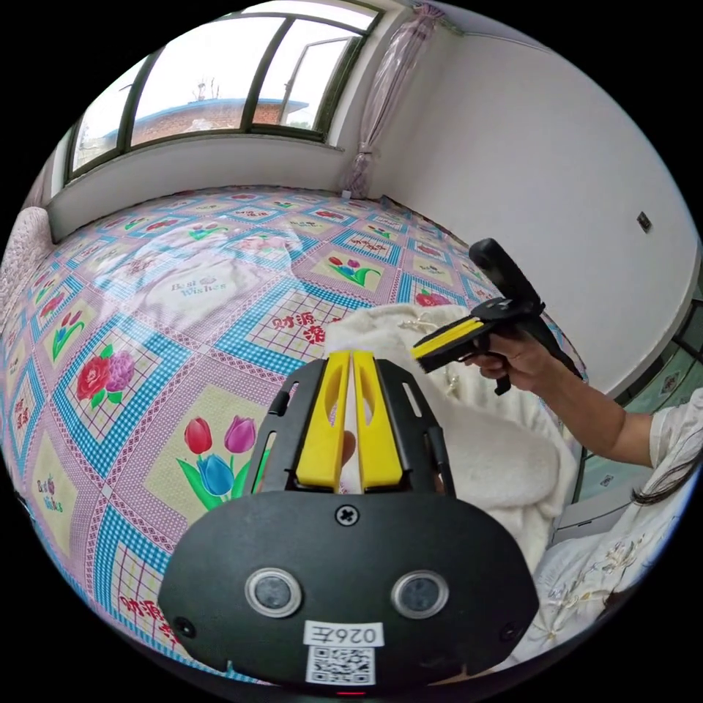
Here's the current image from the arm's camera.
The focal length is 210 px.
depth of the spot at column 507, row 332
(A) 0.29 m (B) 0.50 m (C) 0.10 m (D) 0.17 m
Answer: D
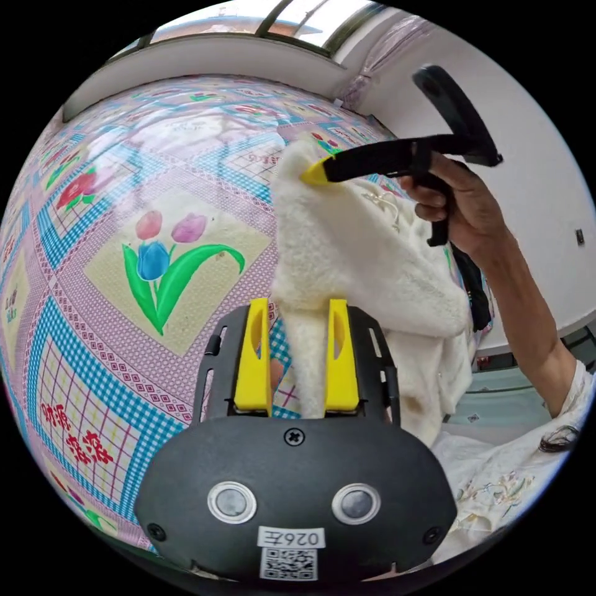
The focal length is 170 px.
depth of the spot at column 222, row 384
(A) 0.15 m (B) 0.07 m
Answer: B
